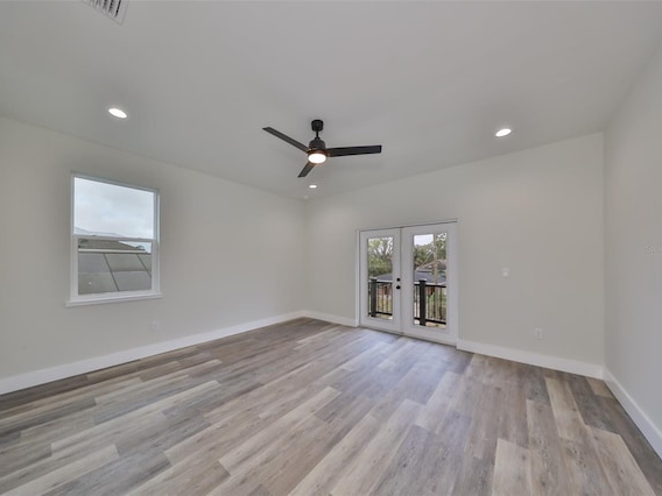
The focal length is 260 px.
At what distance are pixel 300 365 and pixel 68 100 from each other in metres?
3.71

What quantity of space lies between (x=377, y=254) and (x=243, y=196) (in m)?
2.84

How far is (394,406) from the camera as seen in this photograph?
2.45 metres

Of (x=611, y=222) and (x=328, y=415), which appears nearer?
(x=328, y=415)

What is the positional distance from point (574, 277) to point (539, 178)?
1.32 m

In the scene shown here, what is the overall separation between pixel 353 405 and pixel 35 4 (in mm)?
3687

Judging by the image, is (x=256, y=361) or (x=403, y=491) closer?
(x=403, y=491)

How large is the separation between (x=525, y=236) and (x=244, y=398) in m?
4.03

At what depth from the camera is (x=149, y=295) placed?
3.48 meters

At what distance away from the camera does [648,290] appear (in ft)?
7.24

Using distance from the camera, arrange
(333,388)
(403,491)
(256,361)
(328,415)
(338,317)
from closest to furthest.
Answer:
(403,491), (328,415), (333,388), (256,361), (338,317)

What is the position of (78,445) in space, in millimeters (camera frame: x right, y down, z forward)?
(-1889, 1472, 1781)

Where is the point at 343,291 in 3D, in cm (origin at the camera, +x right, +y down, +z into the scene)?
(22, 93, 545)

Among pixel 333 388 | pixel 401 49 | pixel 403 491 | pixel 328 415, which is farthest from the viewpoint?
pixel 333 388

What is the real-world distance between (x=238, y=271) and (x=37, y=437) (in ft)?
10.1

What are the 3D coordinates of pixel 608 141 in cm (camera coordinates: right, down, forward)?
(301, -116, 302)

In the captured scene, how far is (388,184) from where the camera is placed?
4.91 meters

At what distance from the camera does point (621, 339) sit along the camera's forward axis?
2.72m

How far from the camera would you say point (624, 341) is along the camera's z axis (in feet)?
8.75

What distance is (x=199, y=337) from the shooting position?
4040 mm

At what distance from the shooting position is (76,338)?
2838 mm

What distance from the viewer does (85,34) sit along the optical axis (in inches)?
63.3

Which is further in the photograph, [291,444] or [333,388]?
[333,388]
